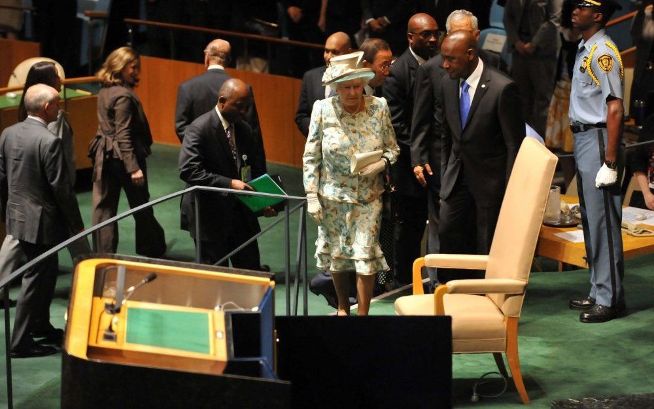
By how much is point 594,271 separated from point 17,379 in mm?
3123

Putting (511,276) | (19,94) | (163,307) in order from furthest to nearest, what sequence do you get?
(19,94), (511,276), (163,307)

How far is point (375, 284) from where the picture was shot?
38.2ft

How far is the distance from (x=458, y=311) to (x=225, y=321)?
3498mm

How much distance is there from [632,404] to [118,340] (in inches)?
144

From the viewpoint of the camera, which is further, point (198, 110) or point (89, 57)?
point (89, 57)

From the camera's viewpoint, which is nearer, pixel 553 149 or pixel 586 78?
pixel 586 78

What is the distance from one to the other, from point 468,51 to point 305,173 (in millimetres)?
993

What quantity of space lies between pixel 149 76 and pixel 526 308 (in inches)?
429

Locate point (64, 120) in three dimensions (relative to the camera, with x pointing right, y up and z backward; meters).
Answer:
(-1.72, 0.55, -12.84)

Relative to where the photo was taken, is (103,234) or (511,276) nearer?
(511,276)

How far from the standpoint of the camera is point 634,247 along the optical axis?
34.2ft

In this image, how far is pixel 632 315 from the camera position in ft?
34.0

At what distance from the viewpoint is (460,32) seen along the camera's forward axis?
941 cm

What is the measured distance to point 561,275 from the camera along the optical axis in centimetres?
1202

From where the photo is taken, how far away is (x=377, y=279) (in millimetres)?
11430

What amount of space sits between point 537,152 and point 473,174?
66.4 inches

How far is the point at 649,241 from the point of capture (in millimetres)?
10609

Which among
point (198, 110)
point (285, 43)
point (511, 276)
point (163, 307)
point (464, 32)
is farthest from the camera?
point (285, 43)

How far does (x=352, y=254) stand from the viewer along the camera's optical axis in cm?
973

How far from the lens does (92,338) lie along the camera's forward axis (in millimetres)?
4512

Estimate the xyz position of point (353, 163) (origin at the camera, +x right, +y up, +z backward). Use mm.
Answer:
(126, 196, -9312)

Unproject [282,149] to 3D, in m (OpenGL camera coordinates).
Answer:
(-0.43, 0.54, -19.25)
